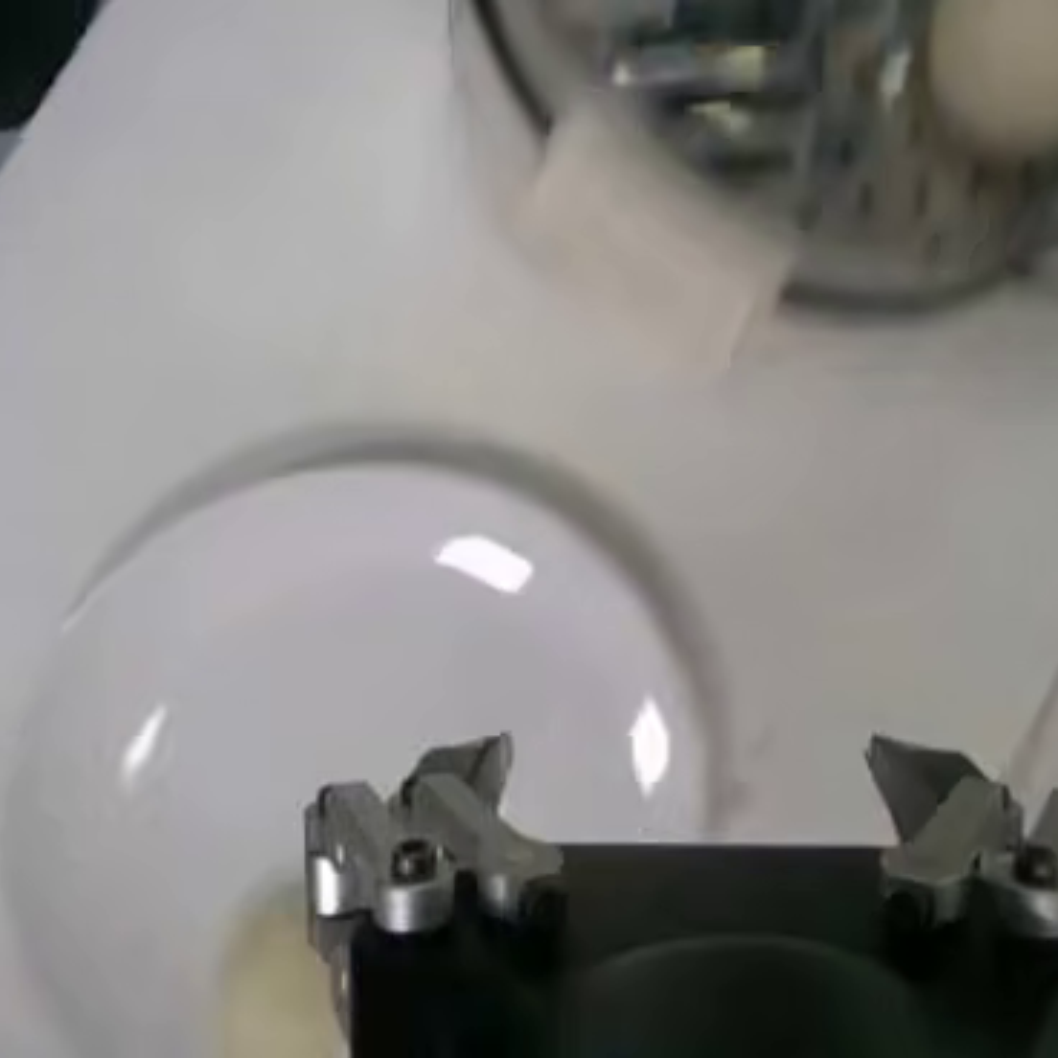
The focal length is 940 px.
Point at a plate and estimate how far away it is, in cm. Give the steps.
Position in the image: (366, 616)
Edge pixels: (4, 865), (642, 588)
Span in the image = sqrt((642 - 4)^2 + (865 - 588)^2) = 696 px
Actual span: about 31.0 cm
Distance = focal length * actual span / span in the image = 940 * 31.0 / 696 = 41.9 cm
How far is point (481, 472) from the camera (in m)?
0.460
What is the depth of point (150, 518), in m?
0.428
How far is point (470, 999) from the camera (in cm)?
12.8
